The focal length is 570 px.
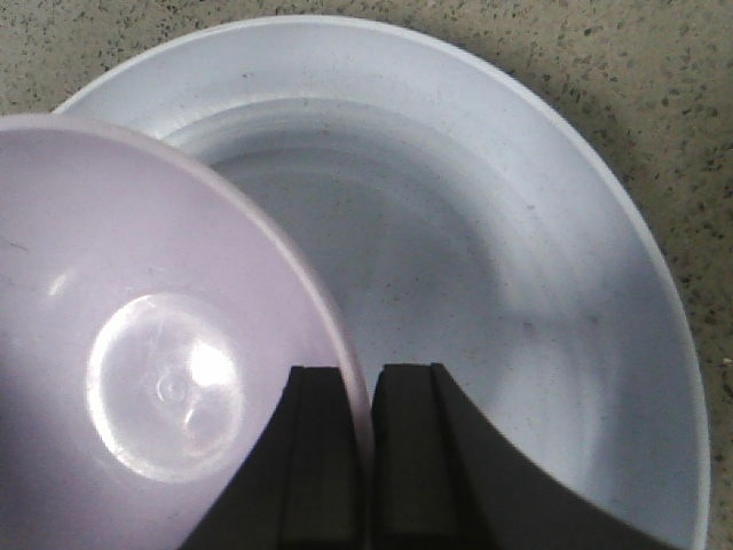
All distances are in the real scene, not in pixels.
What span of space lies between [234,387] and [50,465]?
2.24 inches

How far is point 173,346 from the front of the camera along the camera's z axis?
0.542 feet

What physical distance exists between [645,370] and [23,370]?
0.551 feet

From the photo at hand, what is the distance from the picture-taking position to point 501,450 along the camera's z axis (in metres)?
0.086

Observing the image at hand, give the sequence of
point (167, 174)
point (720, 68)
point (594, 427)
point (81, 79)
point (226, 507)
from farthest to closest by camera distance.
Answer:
point (81, 79) → point (720, 68) → point (594, 427) → point (167, 174) → point (226, 507)

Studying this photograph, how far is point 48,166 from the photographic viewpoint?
127 mm

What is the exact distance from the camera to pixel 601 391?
0.151 m

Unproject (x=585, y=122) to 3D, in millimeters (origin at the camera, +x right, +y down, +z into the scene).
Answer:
(68, -42, 176)

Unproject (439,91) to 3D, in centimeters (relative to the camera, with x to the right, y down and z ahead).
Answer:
(2.2, -4.9, 16.7)

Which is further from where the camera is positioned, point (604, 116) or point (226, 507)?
point (604, 116)

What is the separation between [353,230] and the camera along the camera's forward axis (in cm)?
18.3

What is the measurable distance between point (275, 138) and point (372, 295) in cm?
6.1

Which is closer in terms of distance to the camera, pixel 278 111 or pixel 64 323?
pixel 64 323

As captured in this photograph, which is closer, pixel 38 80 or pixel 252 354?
pixel 252 354

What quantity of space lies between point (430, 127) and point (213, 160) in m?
0.073

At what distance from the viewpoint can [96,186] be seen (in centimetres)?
13.6

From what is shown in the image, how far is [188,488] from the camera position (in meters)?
0.163

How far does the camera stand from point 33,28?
24.3 cm

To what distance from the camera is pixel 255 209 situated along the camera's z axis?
0.106 metres

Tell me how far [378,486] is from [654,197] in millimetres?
128

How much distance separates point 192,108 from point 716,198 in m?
0.161

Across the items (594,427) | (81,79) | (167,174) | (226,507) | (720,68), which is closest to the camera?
(226,507)

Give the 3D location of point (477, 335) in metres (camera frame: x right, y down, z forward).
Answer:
(0.034, 0.023, 0.169)
